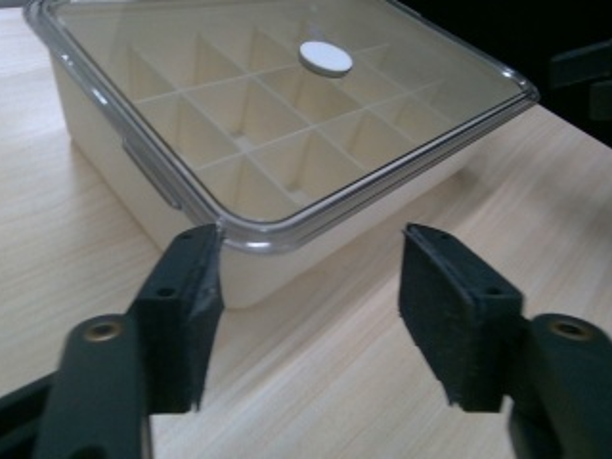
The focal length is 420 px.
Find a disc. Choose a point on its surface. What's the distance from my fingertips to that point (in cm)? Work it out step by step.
Where the fingertips would meet: at (307, 257), depth ≈ 11.4 cm
Disc: at (326, 58), depth ≈ 26.4 cm
Ahead = object depth − fingertip depth = 26.4 − 11.4 = 15.0 cm
Right of the fingertips ≈ 2.5 cm
Down from the fingertips ≈ -11.7 cm
Straight-line distance = √(ahead² + right² + down²) = √(15.0² + 2.5² + (-11.7)²) = 19.2 cm
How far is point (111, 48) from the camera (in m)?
0.270
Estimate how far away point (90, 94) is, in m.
0.191
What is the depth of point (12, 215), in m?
0.228
